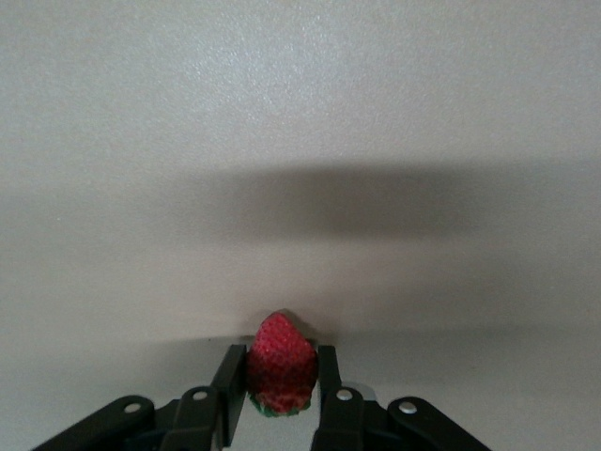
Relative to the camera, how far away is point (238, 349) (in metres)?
0.158

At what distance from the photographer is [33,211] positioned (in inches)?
6.06

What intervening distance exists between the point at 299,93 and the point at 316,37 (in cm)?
2.0

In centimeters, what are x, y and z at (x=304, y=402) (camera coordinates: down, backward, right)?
(6.8, -14.2, 0.1)

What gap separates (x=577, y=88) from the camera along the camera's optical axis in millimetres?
128

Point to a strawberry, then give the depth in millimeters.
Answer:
(280,365), 140 millimeters

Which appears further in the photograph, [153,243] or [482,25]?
[153,243]

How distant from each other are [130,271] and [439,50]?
0.496 ft

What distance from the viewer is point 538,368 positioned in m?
0.157

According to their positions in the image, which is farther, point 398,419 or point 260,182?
point 260,182

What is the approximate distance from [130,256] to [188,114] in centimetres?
6.6

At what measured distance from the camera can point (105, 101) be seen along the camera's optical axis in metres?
0.140

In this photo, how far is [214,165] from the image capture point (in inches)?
5.66

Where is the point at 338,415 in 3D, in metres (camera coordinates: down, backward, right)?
(0.054, -0.105, 0.010)

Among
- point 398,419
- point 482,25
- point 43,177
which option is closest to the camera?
point 398,419

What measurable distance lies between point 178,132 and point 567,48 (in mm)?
143

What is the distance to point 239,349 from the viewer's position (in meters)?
0.158

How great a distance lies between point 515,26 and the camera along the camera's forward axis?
0.408ft
